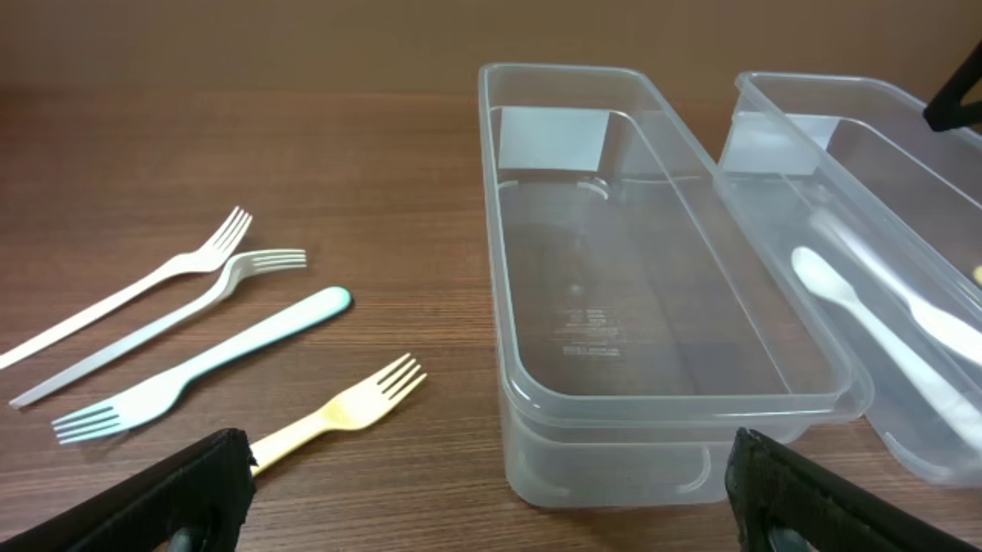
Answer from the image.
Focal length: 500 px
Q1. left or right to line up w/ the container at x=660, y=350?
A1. right

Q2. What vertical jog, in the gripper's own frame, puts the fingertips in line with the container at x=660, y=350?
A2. 104 mm down

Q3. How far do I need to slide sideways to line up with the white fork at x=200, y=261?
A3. 200 mm left

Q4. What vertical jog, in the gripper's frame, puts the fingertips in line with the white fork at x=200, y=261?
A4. 66 mm down

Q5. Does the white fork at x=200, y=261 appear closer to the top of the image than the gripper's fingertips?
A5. yes

